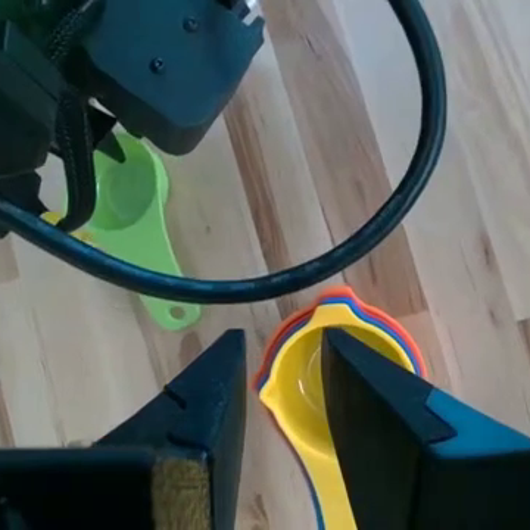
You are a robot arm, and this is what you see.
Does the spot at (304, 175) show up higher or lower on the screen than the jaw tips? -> higher
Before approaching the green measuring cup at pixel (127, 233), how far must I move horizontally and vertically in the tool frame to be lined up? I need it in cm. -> 8.4 centimetres to the left, 3.0 centimetres down
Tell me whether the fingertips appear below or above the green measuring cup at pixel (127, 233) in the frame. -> below
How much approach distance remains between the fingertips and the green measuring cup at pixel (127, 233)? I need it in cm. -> approximately 19.3 centimetres
